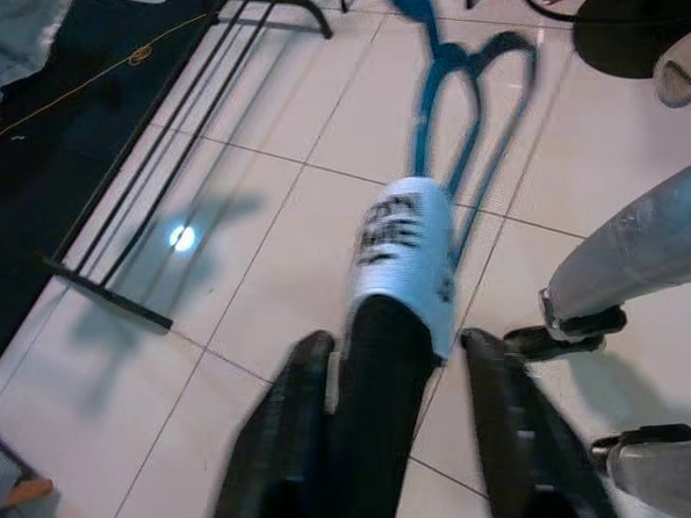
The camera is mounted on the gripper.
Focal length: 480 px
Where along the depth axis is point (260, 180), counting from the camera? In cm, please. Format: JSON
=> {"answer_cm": 125.2}
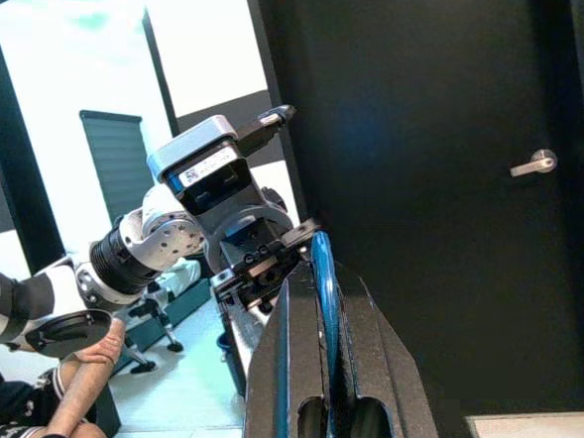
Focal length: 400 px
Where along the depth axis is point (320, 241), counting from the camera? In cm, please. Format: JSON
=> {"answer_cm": 9.7}
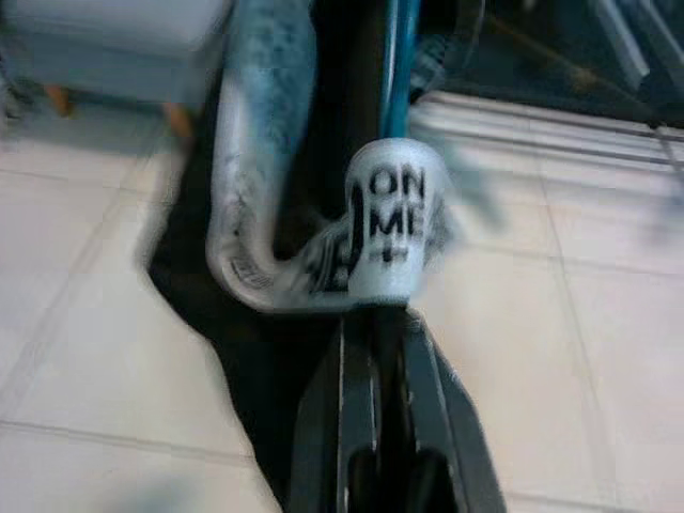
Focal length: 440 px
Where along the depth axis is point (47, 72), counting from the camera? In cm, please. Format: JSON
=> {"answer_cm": 88.5}
